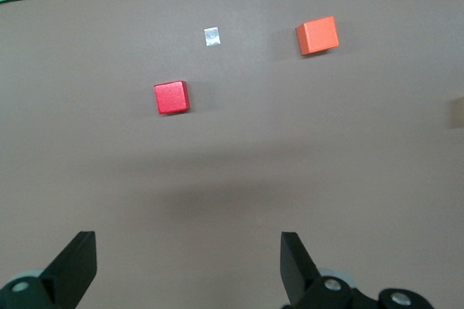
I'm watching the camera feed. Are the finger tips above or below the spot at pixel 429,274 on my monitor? above
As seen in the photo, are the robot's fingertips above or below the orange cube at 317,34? below
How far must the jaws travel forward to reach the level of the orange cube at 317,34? ~355 mm
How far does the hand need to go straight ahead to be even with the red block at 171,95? ~366 mm
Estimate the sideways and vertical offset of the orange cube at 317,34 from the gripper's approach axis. right by 183 mm, up by 171 mm
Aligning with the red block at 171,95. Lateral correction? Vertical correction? left by 53 mm, up by 73 mm
